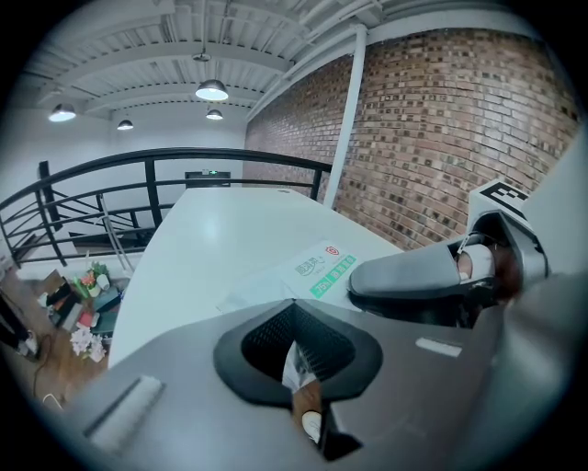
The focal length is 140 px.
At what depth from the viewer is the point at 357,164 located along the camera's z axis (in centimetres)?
112.4

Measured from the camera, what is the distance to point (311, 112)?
5.002 ft

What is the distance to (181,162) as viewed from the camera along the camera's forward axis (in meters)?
4.107

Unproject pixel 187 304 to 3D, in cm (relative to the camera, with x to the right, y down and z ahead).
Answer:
(-13.1, 8.9, 13.4)

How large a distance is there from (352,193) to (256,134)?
13.133 feet

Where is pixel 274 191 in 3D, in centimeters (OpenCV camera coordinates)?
(-11.3, -22.3, 74.1)

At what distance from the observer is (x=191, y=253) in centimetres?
21.4

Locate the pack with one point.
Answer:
(317, 269)

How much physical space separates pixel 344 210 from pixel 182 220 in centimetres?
131.6

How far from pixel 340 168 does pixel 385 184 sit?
0.406m

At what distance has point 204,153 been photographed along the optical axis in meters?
0.780

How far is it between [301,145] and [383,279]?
217.2cm

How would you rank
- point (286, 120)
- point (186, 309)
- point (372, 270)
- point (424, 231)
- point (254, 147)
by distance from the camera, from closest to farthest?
point (372, 270)
point (186, 309)
point (424, 231)
point (286, 120)
point (254, 147)

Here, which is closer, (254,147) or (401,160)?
(401,160)

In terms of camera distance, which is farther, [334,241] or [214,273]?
[334,241]

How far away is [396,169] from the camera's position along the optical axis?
84.4cm

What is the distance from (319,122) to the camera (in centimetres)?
145.2

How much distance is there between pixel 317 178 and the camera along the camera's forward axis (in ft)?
4.341
